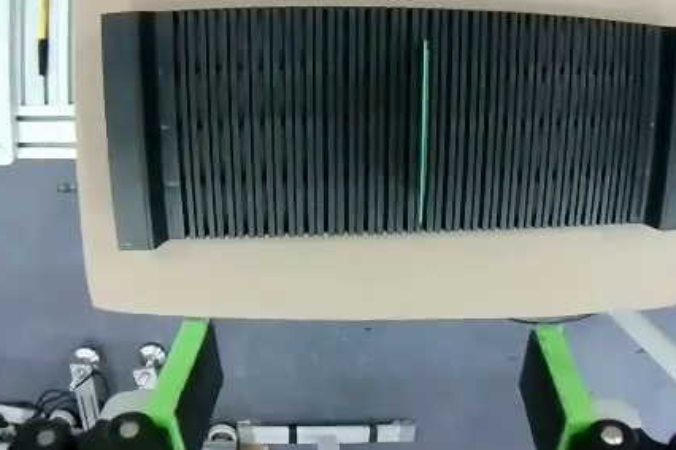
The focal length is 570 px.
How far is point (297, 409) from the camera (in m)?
1.542
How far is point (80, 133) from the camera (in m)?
0.425
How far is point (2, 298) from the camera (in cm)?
134.6
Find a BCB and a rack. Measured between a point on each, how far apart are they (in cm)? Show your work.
BCB: at (422, 132), depth: about 43.6 cm
Rack: at (283, 124), depth: about 42.4 cm
Gap across the image: about 10.7 cm
Depth gap = 43.6 - 42.4 = 1.2 cm
Total distance = sqrt(gap across the image^2 + depth gap^2) = sqrt(10.7^2 + 1.2^2) = 10.8 cm
